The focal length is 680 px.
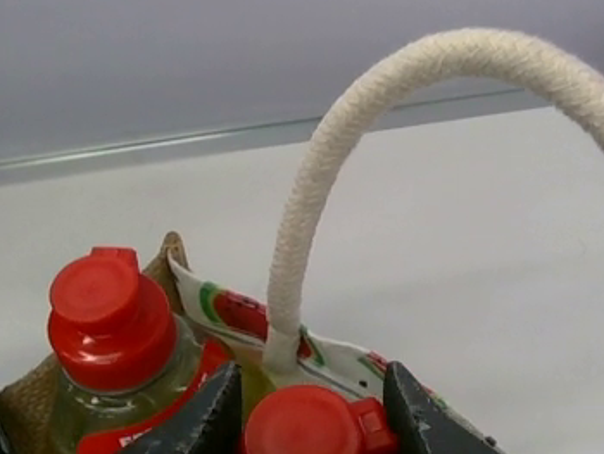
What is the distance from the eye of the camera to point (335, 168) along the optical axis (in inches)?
6.70

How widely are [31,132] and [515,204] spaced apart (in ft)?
1.315

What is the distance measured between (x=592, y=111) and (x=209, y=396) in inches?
3.52

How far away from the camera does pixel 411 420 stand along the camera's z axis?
107 mm

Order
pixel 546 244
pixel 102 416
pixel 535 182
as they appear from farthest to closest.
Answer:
pixel 535 182
pixel 546 244
pixel 102 416

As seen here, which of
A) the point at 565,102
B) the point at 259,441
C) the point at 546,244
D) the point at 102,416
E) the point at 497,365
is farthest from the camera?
the point at 546,244

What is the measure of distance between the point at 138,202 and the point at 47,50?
162 millimetres

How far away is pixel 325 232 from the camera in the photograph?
17.70 inches

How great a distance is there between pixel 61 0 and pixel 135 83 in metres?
0.082

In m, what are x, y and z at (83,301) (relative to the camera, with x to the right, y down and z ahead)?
(-0.049, 0.017, 0.154)

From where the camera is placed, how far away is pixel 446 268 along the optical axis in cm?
42.3

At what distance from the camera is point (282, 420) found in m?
0.113

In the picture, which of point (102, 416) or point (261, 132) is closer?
point (102, 416)

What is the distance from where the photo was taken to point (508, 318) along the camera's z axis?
39.3cm

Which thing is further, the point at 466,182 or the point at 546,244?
the point at 466,182

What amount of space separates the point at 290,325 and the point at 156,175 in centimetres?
31.8

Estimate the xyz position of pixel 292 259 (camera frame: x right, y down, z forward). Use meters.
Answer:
(-0.002, 0.009, 0.187)

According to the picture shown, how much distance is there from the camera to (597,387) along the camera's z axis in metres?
0.357

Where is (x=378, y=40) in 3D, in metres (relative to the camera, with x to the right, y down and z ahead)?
(0.065, -0.156, 0.583)

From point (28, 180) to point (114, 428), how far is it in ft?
1.339

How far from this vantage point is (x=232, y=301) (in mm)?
220

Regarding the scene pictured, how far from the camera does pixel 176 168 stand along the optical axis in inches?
19.80

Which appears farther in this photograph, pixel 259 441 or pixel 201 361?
pixel 201 361
